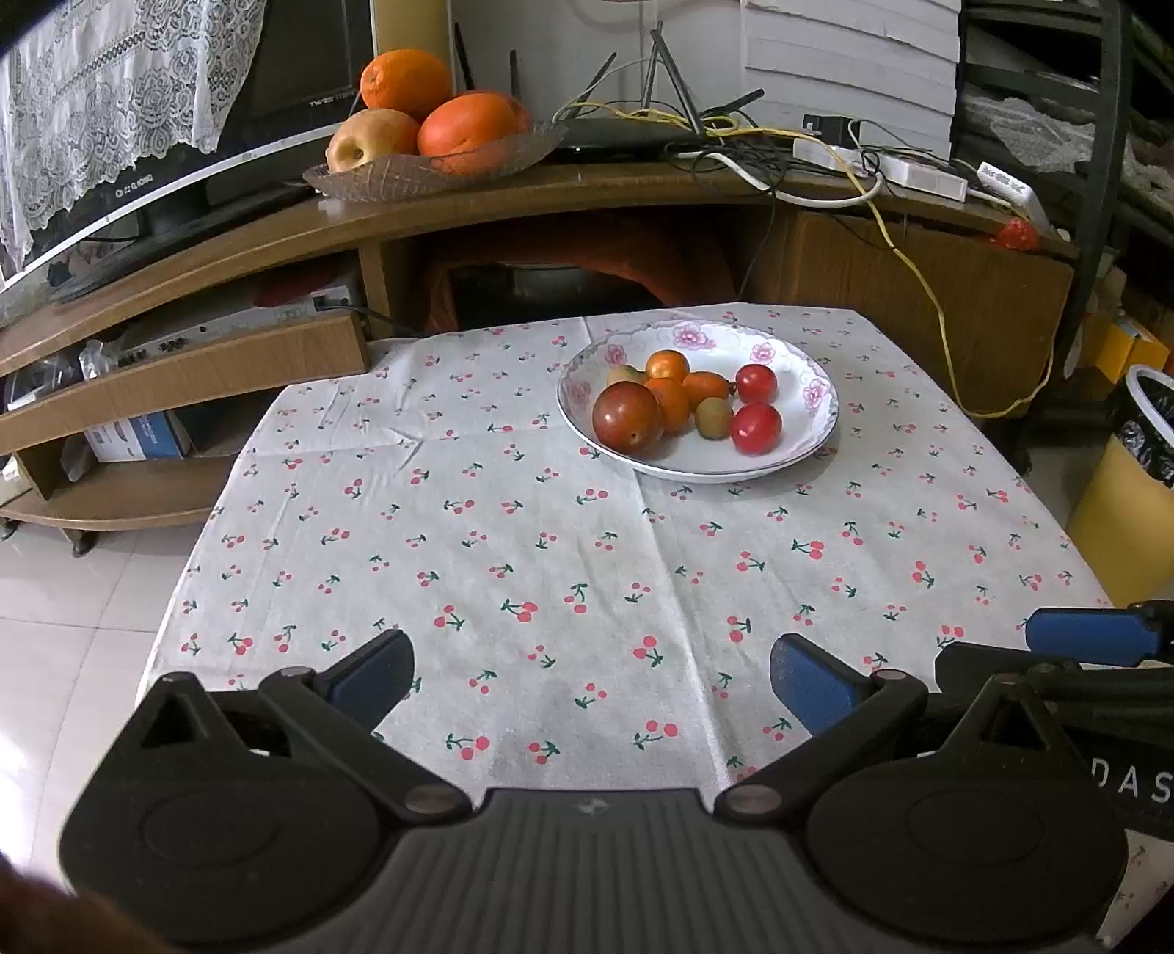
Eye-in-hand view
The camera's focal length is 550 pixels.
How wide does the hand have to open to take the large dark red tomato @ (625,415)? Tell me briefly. roughly 0.040 metres
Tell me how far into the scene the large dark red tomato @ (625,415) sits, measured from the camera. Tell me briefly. I'd say 0.302 metres.
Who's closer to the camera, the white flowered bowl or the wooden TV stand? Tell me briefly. The closer one is the white flowered bowl.
